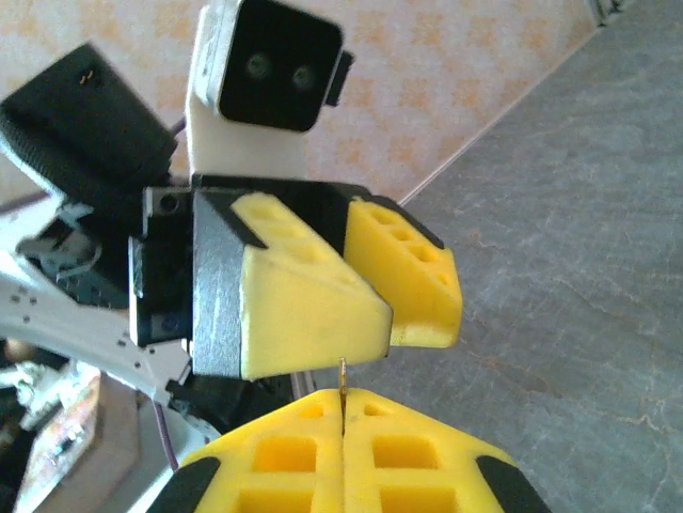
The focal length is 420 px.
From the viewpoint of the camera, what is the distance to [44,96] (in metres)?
0.171

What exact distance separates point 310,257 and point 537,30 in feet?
2.477

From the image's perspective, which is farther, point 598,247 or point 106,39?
point 106,39

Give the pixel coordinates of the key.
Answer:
(342, 370)

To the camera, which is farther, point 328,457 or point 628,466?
point 628,466

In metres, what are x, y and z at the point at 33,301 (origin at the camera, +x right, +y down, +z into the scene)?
(-0.301, 0.047, 0.398)

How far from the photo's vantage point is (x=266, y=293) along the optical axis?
0.103 metres

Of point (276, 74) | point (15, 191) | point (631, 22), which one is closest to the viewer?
point (276, 74)

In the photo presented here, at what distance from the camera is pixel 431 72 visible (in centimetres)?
67.9

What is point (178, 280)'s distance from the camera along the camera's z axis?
15.0 centimetres

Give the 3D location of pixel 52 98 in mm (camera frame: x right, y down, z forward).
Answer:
(-123, -64, 173)

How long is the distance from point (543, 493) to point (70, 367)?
1.219m

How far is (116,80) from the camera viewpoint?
190 millimetres

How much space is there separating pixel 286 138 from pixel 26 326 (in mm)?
371

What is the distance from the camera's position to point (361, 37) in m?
0.632

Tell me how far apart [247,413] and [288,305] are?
1.349ft

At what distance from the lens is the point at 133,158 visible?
19.5 cm

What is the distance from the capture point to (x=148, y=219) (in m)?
0.147
